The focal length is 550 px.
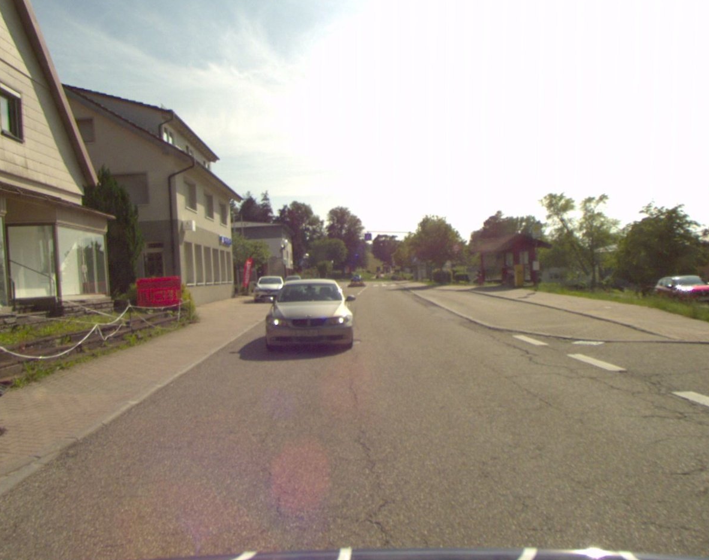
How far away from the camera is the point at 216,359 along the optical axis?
11002mm

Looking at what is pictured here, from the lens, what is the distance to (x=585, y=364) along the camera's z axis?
9668 millimetres

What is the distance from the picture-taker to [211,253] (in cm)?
2982

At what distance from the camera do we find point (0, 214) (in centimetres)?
1109

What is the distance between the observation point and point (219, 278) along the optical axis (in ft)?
105

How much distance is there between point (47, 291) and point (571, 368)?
1317 cm

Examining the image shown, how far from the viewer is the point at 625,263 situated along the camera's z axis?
56.2m

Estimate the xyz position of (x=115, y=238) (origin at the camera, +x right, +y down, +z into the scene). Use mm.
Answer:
(-8344, -1451, 18841)

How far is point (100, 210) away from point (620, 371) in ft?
55.1

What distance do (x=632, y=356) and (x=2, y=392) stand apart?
10556 millimetres

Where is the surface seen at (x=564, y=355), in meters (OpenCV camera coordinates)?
(4.16, 1.50, 10.93)

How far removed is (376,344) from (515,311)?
9011mm

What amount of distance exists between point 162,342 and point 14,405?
6.39 m

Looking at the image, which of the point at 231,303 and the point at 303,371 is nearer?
the point at 303,371

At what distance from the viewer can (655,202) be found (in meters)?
47.1

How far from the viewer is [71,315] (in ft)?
44.7

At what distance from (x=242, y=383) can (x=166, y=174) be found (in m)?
17.4

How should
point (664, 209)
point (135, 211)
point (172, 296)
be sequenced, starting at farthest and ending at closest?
point (664, 209)
point (135, 211)
point (172, 296)

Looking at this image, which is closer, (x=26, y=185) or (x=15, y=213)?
(x=15, y=213)

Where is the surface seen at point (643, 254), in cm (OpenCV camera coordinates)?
(2388, -206, 4574)

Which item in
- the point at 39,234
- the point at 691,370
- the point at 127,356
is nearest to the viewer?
the point at 691,370

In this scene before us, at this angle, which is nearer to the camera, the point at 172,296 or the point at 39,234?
the point at 39,234

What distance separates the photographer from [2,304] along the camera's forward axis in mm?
11081
